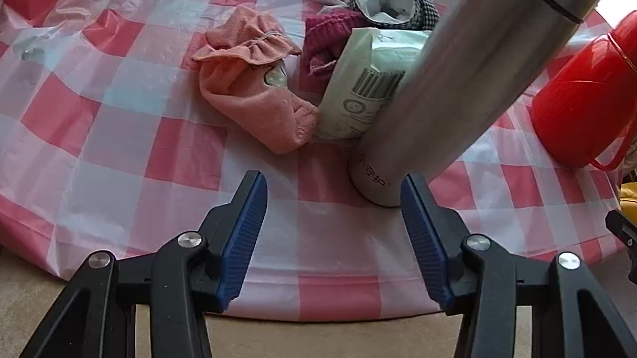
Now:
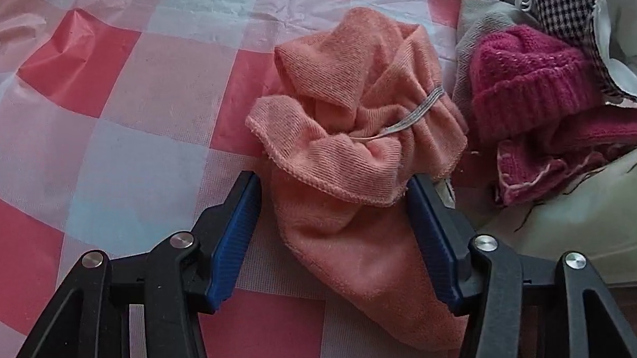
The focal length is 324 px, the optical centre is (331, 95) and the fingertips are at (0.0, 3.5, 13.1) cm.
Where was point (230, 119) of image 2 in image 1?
[189, 58]
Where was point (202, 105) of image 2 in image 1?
[176, 53]
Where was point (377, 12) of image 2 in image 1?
[247, 9]
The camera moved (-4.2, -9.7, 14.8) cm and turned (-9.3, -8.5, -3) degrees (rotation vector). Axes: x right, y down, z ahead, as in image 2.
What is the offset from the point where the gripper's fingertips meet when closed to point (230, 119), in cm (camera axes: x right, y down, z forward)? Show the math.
Same point in image 1: (189, 58)
Lens distortion: small
Without the rotation = (189, 58) rotated by (9.3, 8.5, 3) degrees = (243, 0)
Parallax in y = 0 − 119 = -119 px
Pixels from centre = 0 − 95 = -95 px
Depth = (focal length × move down − pixels from centre × move ahead) ÷ parallax = (324 × (-9.7) − (-95) × 14.8) ÷ (-119) = (-3142.8 − (-1406)) ÷ (-119) = -1736.8 ÷ (-119) = 14.6 cm
Right of the camera ≈ -4.7 cm
Down from the camera ≈ 1.1 cm
Offset = (right, down, depth) − fingertips = (-4.7, 1.1, 14.6) − (0.0, 3.5, 13.1) = (-4.7, -2.4, 1.5) cm
If I closed now, would that point be between the fingertips? no
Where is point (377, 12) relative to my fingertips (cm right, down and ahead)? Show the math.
Same point in image 1: (247, 9)
Lens distortion: too large to triangulate
Estimated depth ≈ 13.7 cm
Right of the camera = (x − centre x) × depth ÷ focal length = (377 − 331) × 13.7 ÷ 324 = 1.9 cm
Down from the camera = (y − centre y) × depth ÷ focal length = (12 − 95) × 13.7 ÷ 324 = -3.5 cm
Offset = (right, down, depth) − fingertips = (1.9, -3.5, 13.7) − (0.0, 3.5, 13.1) = (1.9, -7.0, 0.6) cm
If I closed now, would that point be between the fingertips? no
